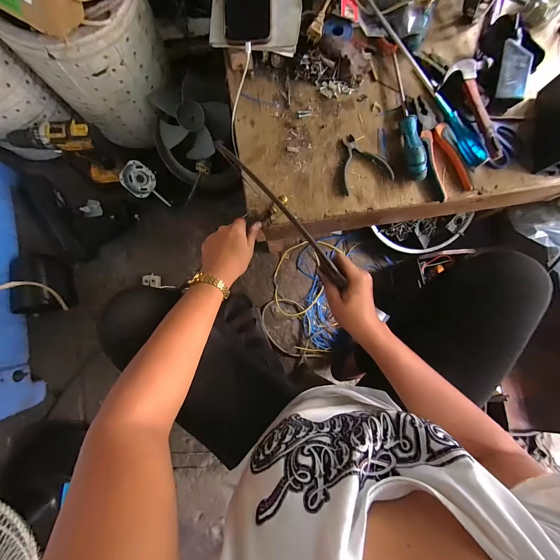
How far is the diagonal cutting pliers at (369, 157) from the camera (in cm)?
47.9
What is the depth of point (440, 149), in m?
0.471
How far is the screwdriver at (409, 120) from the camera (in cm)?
47.3
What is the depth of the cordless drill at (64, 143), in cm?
68.2
